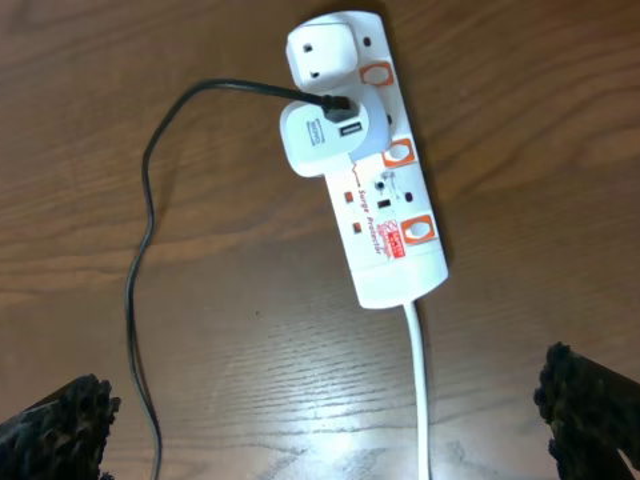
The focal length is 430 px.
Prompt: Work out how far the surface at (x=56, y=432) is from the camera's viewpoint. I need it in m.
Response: 0.075

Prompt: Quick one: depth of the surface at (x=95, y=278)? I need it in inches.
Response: 15.2

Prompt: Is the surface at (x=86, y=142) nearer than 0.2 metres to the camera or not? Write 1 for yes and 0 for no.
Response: 0

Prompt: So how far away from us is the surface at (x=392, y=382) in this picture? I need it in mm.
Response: 336

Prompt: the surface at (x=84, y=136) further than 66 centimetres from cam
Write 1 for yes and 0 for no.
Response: 0

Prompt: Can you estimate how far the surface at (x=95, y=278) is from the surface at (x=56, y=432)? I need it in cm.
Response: 34.8

